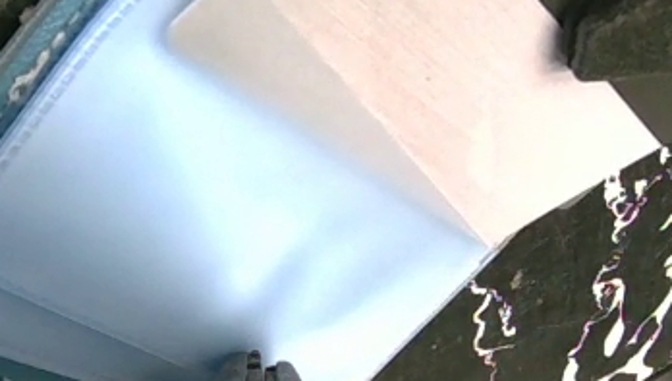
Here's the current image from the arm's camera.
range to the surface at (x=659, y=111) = 137 mm
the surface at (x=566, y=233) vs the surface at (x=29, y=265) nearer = the surface at (x=29, y=265)
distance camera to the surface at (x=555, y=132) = 133 mm
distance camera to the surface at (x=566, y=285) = 203 mm
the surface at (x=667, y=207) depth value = 207 mm
